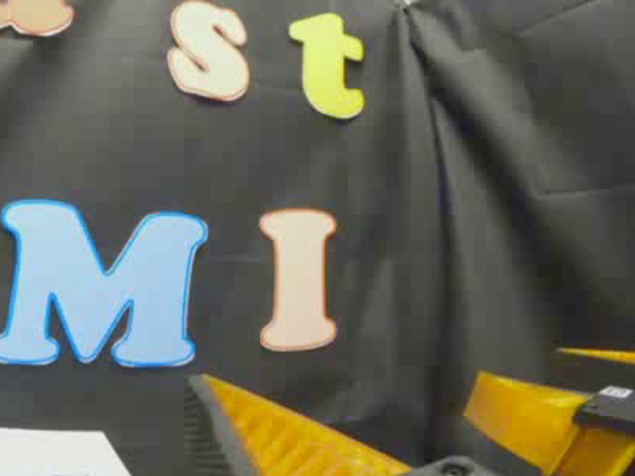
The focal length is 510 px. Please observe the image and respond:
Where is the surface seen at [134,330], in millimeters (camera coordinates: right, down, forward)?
(-297, 183, 808)

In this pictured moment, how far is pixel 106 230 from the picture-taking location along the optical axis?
0.802 m

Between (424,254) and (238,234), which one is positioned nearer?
(238,234)

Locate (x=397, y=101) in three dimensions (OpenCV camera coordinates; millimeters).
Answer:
(237, -383, 1308)

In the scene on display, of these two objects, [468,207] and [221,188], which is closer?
[221,188]

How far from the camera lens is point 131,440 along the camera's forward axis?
0.786 meters

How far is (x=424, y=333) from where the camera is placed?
1.165 meters

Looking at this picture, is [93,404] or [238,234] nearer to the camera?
[93,404]

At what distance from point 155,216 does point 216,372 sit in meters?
0.346

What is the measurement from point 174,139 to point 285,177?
25.9cm

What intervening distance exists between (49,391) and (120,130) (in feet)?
1.799

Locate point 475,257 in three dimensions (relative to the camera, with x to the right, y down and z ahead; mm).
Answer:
(377, 62, 1138)

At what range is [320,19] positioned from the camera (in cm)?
124.8

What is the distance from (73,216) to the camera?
2.517ft

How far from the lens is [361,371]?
42.48 inches

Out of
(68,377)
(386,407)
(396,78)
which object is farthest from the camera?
(396,78)

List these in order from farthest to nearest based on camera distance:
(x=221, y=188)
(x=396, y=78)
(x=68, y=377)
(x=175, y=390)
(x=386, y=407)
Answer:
(x=396, y=78)
(x=386, y=407)
(x=221, y=188)
(x=175, y=390)
(x=68, y=377)

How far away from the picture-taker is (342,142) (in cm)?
117.7

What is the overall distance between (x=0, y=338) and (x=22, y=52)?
605mm

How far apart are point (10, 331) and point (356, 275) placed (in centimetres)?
71.4

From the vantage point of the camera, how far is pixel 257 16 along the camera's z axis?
3.683 feet

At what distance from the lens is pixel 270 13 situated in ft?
3.778

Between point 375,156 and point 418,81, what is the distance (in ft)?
1.054
